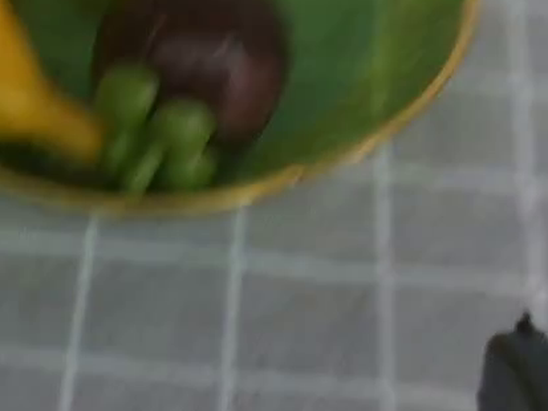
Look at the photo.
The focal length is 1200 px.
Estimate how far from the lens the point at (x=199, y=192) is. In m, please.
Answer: 0.37m, roughly.
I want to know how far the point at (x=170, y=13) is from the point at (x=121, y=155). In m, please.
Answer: approx 0.05m
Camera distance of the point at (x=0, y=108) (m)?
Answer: About 0.38m from the camera.
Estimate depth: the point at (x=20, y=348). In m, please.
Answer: Around 0.37m.
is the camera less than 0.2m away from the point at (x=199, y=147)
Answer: No.
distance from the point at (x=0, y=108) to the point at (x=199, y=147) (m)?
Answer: It comes to 0.07m.
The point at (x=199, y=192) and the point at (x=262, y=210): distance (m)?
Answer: ~0.04m
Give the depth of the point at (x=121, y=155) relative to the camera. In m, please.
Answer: Close to 0.37m.
